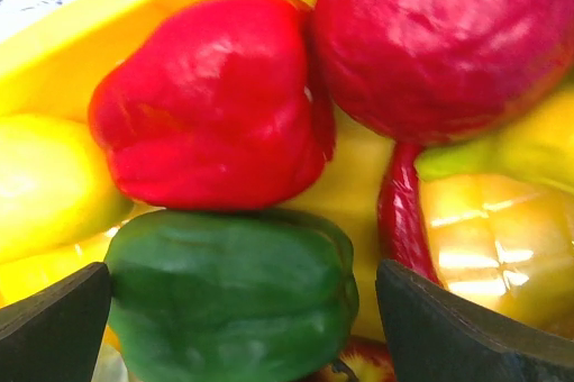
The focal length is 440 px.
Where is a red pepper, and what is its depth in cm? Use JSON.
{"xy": [212, 119], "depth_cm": 13.2}
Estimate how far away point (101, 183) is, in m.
0.175
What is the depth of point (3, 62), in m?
0.150
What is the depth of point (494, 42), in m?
0.102
